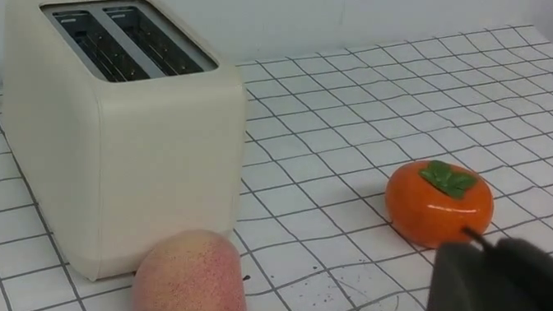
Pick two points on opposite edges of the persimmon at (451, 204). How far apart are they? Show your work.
Actual size ≈ 8.6 cm
Edges: (386, 204), (493, 204)
Size in the image = 493 - 386 = 107 px
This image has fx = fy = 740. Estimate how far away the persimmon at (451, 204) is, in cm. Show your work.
Distance = focal length · actual size / size in the image = 740 · 8.6 / 107 = 59.5 cm
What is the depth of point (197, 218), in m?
0.536
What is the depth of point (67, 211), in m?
0.533
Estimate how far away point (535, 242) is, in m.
0.662
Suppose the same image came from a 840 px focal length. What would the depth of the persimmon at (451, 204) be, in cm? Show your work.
Distance = focal length · actual size / size in the image = 840 · 8.6 / 107 = 67.5 cm
